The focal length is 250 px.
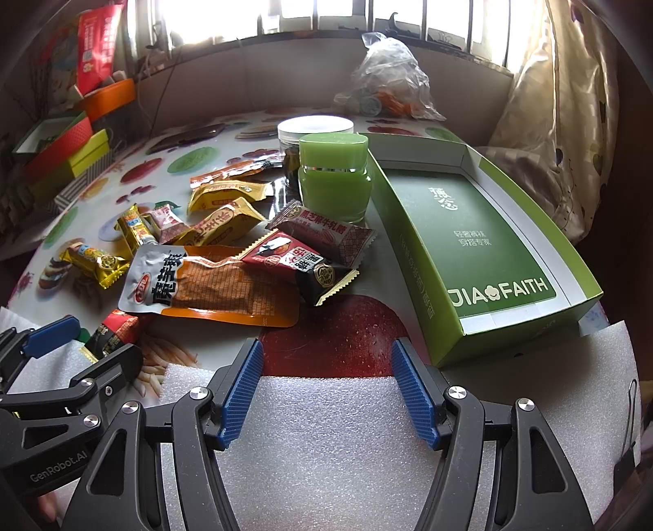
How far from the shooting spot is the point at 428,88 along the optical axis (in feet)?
1.189

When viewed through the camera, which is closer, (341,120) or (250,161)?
(341,120)

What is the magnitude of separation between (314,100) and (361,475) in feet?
2.280

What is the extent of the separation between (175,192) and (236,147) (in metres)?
0.132

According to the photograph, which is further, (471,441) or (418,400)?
(418,400)

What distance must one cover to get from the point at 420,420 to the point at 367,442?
0.095 feet

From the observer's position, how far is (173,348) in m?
0.124

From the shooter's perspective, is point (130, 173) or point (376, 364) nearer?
point (376, 364)

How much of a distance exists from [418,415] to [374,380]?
34 millimetres

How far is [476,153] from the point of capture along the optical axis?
0.760ft

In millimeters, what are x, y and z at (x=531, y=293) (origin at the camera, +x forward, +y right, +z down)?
(139, 152, 12)

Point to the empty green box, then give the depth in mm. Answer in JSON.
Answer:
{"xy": [469, 229], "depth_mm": 186}

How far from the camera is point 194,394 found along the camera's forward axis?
0.070 meters

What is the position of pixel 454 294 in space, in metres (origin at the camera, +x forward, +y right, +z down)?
(0.143, 0.081, 0.010)

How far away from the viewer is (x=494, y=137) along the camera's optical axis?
0.512 metres

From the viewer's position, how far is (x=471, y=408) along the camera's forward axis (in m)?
0.062

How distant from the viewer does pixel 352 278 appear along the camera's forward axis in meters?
0.147

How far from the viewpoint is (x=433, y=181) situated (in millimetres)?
238
